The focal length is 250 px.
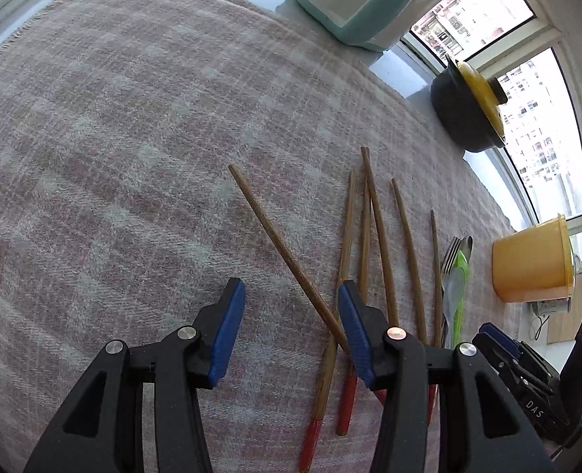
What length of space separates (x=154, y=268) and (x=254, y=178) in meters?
0.077

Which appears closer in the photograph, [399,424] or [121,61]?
[399,424]

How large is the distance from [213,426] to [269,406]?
0.035m

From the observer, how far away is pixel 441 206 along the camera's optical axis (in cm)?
24.2

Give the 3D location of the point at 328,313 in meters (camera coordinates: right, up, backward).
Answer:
(0.022, -0.046, -0.144)

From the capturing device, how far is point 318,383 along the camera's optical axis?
0.136 m

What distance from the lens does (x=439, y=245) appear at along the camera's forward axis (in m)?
0.224

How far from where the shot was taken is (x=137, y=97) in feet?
0.385

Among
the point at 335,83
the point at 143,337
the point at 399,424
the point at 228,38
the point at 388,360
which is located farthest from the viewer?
the point at 335,83

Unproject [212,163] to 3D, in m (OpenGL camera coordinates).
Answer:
(-0.045, 0.041, -0.134)

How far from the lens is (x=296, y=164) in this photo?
161 mm

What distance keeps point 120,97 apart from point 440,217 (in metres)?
0.303

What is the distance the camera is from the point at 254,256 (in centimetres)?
13.6

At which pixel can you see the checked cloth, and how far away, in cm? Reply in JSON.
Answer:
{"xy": [126, 148], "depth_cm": 11.1}

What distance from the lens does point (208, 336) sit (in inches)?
2.84

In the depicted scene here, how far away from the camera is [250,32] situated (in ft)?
0.559

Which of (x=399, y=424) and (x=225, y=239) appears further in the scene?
(x=225, y=239)

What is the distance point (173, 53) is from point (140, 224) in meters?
0.130
